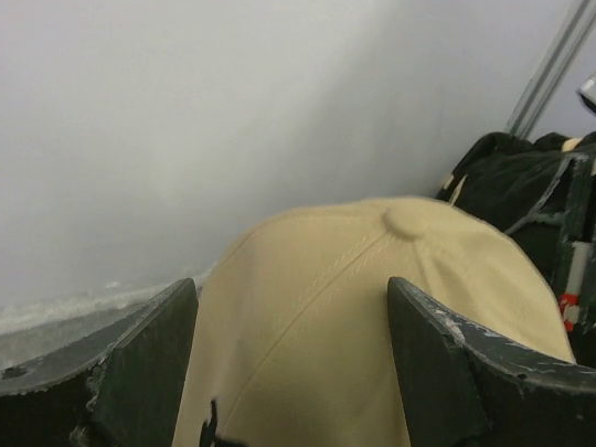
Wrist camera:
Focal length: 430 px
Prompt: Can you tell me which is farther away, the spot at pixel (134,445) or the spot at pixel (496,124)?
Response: The spot at pixel (496,124)

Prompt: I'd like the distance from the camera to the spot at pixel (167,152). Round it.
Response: Approximately 15 inches

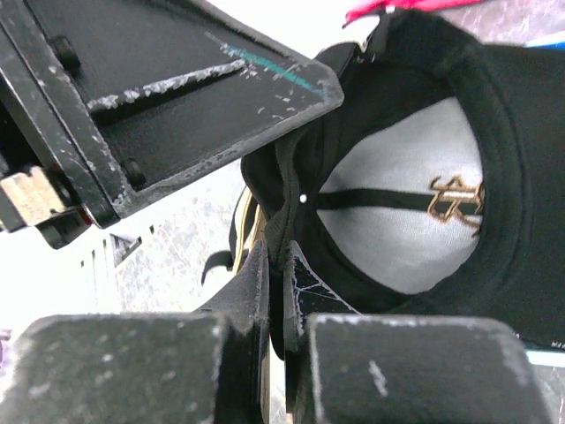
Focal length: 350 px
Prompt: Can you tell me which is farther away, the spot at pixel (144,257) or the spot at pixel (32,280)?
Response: The spot at pixel (32,280)

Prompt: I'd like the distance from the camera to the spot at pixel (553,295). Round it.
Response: Approximately 8 inches

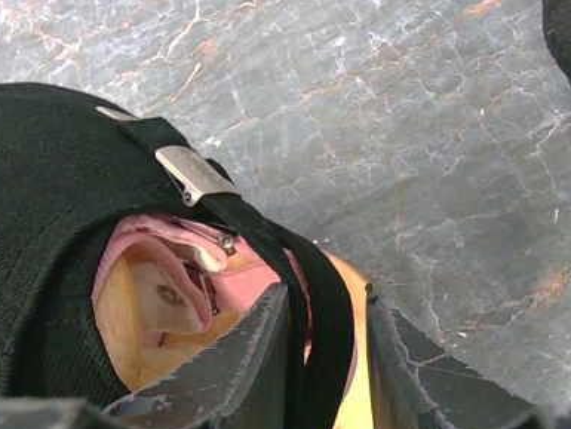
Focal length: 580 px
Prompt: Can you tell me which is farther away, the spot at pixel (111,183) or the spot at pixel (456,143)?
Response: The spot at pixel (456,143)

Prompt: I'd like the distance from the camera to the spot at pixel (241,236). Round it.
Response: Approximately 6 inches

